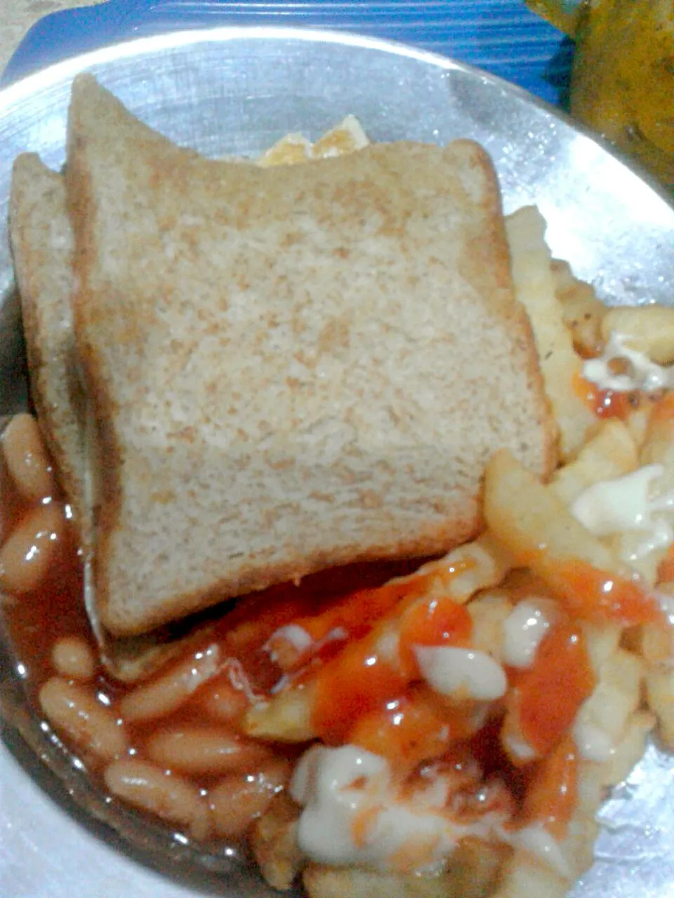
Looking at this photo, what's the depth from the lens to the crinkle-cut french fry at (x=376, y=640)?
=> 10.3 inches
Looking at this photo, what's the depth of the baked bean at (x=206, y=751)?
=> 10.9 inches
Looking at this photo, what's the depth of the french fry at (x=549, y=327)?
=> 11.9 inches
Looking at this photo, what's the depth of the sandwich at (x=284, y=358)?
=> 10.9 inches
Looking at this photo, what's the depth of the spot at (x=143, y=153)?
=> 11.6 inches
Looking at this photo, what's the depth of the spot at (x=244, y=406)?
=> 10.6 inches
